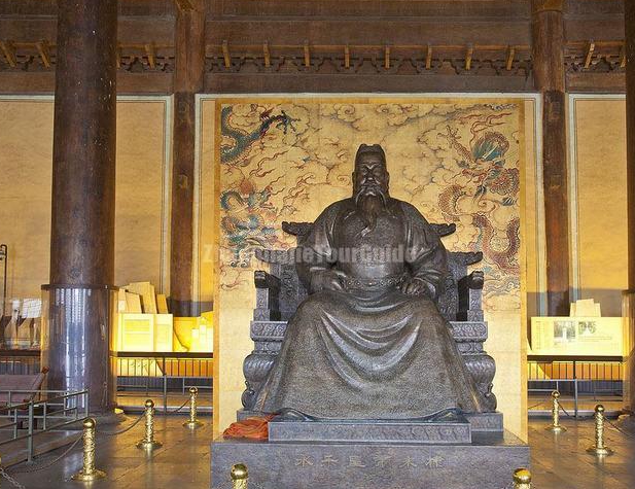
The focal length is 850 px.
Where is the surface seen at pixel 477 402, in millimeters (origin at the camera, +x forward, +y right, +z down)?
(4741, 885, 874)

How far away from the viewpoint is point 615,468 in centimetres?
533

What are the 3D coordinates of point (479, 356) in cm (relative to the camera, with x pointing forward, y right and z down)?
(500, 95, 66)

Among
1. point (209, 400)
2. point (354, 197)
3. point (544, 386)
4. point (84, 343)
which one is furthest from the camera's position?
point (544, 386)

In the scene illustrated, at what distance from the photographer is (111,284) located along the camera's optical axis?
770 centimetres

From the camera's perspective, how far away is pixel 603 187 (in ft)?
39.1

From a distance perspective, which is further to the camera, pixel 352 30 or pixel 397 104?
pixel 352 30

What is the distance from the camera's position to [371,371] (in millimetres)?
4578

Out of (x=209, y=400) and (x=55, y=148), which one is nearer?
(x=55, y=148)

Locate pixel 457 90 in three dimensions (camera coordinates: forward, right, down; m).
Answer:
(11.75, 1.93, -2.13)

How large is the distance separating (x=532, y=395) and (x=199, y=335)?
4247 millimetres

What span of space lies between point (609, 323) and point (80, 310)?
21.9 ft

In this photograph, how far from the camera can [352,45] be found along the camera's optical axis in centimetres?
1172

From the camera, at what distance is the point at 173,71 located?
12014 mm

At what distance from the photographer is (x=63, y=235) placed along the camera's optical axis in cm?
748

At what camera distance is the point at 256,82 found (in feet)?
39.1

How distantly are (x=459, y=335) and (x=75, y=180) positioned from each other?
3990 millimetres

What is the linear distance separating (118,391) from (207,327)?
138 cm

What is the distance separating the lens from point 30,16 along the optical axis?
1189 cm

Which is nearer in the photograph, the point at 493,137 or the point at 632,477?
the point at 632,477

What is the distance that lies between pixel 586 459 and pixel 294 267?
2.33 meters

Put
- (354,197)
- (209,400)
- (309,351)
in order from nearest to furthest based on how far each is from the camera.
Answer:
(309,351), (354,197), (209,400)

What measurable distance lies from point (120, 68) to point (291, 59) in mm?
2452
